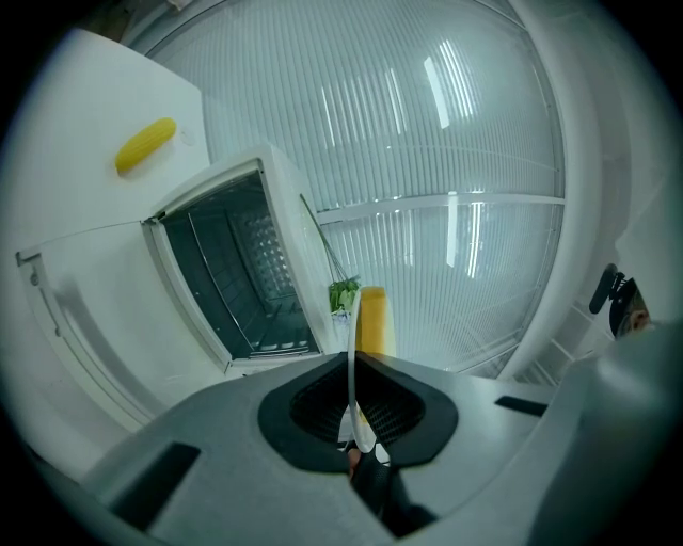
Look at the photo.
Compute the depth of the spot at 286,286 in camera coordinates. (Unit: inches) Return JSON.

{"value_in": 19.7}

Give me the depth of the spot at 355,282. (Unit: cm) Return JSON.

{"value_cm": 38.6}

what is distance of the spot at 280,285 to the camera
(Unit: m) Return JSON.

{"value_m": 0.497}

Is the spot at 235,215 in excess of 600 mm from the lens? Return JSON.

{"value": false}

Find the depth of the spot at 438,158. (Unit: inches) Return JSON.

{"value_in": 15.7}

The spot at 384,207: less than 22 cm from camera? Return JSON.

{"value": false}

